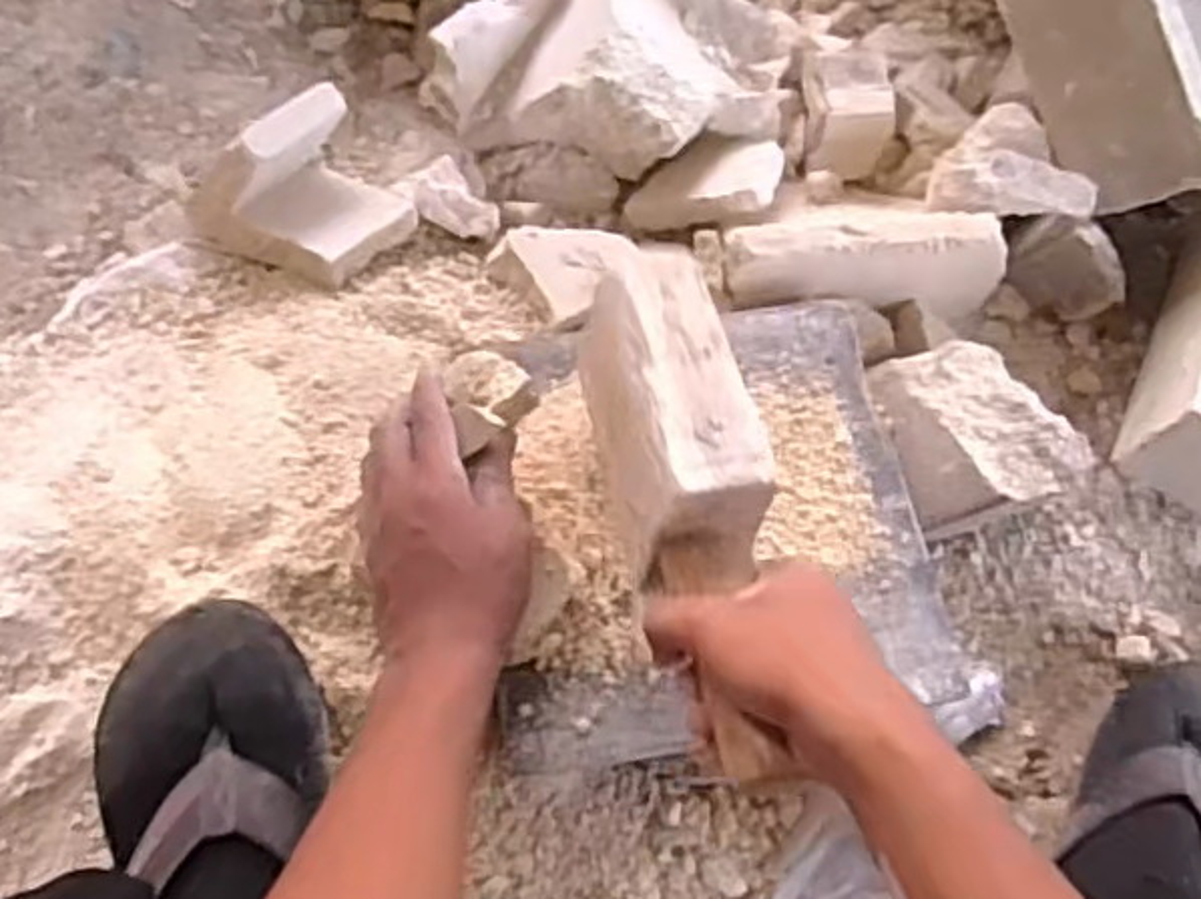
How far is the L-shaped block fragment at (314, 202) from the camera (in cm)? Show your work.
Edge pixels: (187, 211), (346, 108)
Physical size ~ 11.5 cm
Apparent size = sqrt((346 - 187)**2 + (211 - 108)**2) = 189 px
Focal length ~ 1190 px
Depth = focal length * physical size / apparent size = 1190 * 11.5 / 189 = 72.4 cm
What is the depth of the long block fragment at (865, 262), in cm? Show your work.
Edge pixels: (724, 252), (1005, 268)
Physical size ~ 17.6 cm
Apparent size = sqrt((1005 - 724)**2 + (268 - 252)**2) = 281 px
Depth = focal length * physical size / apparent size = 1190 * 17.6 / 281 = 74.5 cm
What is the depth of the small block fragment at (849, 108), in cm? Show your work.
Edge pixels: (849, 49), (849, 182)
Physical size ~ 8.8 cm
Apparent size = 182 - 49 = 133 px
Depth = focal length * physical size / apparent size = 1190 * 8.8 / 133 = 78.7 cm
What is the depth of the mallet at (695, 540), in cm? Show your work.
Edge pixels: (634, 249), (763, 780)
Physical size ~ 24.9 cm
Apparent size = sqrt((763 - 634)**2 + (780 - 249)**2) = 546 px
Depth = focal length * physical size / apparent size = 1190 * 24.9 / 546 = 54.3 cm
